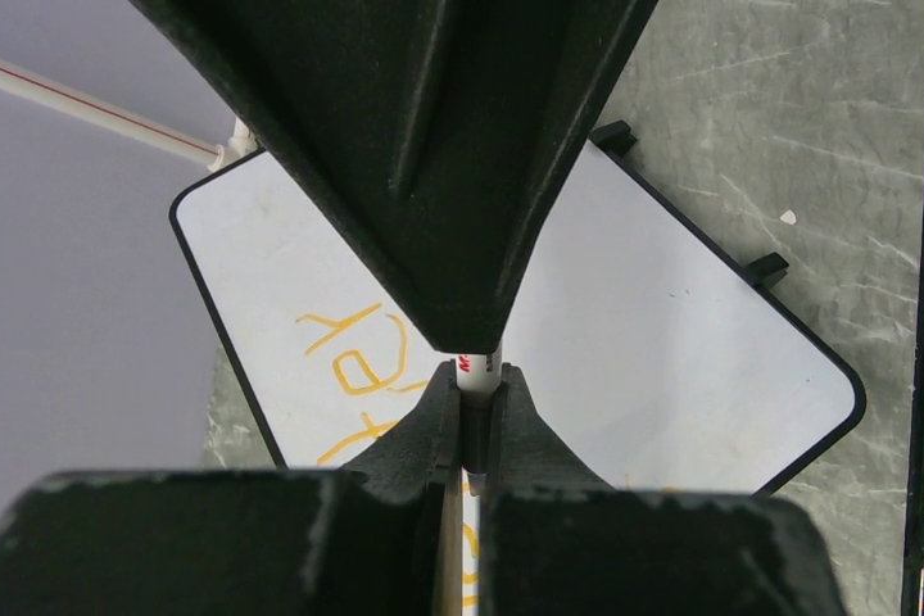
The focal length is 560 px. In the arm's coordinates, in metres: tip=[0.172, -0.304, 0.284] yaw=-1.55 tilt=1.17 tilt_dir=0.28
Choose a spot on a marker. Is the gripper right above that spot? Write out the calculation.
Marker: at (476, 366)
Going straight down, the gripper lands at: (679, 405)
Offset right in the image ≈ 0.018 m (measured parallel to the ground, though from here the point appears left of the landing spot)
Offset up in the image ≈ -0.001 m
Image right, in the arm's axes = (cos(yaw), sin(yaw)) = (cos(-1.55), sin(-1.55)) = (0.021, -1.000)
Image up, in the arm's axes = (-sin(yaw), cos(yaw)) = (1.000, 0.021)
Move = offset right · image right + offset up · image up = 0.018 · (0.021, -1.000) + (-0.001) · (1.000, 0.021) = (-0.001, -0.018) m
New position = tip + move = (0.172, -0.304) + (-0.001, -0.018) = (0.171, -0.322) m
Length of the move = √((-0.001)² + (-0.018)²) = 0.018 m
Lined up (within 0.02 m)? 0.018 < 0.02, so yes
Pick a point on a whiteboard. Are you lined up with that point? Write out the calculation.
Whiteboard: at (694, 394)
Going straight down, the gripper lands at: (679, 405)
Offset right in the image ≈ 0.007 m
Offset up in the image ≈ 0.006 m
Image right, in the arm's axes = (cos(yaw), sin(yaw)) = (cos(-1.55), sin(-1.55)) = (0.021, -1.000)
Image up, in the arm's axes = (-sin(yaw), cos(yaw)) = (1.000, 0.021)
Move = offset right · image right + offset up · image up = 0.007 · (0.021, -1.000) + 0.006 · (1.000, 0.021) = (0.006, -0.007) m
New position = tip + move = (0.172, -0.304) + (0.006, -0.007) = (0.178, -0.311) m
Length of the move = √(0.006² + (-0.007)²) = 0.009 m
Lined up (within 0.02 m)? 0.009 < 0.02, so yes
